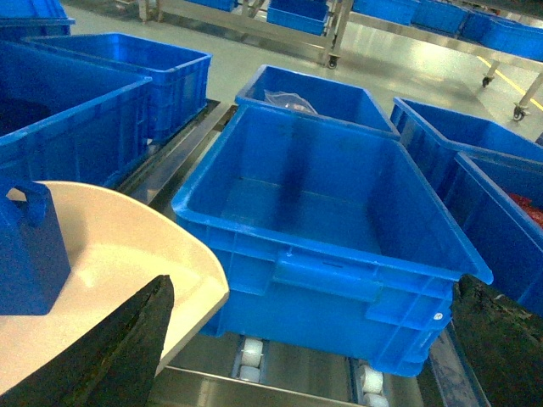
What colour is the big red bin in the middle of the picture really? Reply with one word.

Blue

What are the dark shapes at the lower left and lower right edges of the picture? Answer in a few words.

Probably the gripper's fingers

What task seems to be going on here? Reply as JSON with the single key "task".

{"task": "sorting or picking items between bins"}

Along the gripper's pointing direction, would the tray at (128, 264) lie beyond a 260 millimetres advance?

no

State whether the tray at (128, 264) appears left or right of the gripper.

left

